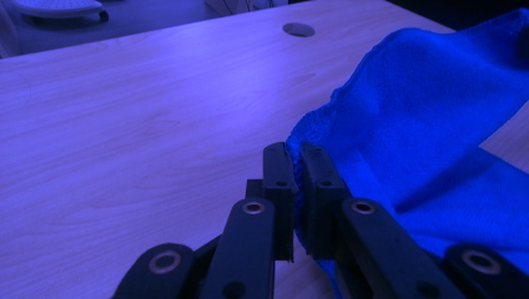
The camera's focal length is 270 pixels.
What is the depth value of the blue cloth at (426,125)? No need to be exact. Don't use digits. Nineteen centimetres.
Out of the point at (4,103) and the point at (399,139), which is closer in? The point at (399,139).
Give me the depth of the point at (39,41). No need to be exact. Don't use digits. One hundred thirty-eight centimetres.
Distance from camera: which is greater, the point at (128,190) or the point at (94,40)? The point at (94,40).
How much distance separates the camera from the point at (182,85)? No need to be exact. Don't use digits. Twenty-nine centimetres.
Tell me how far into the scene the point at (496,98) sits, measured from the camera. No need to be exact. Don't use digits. Nineteen centimetres.
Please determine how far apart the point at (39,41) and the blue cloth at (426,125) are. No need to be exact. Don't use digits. One hundred eighty-three centimetres.
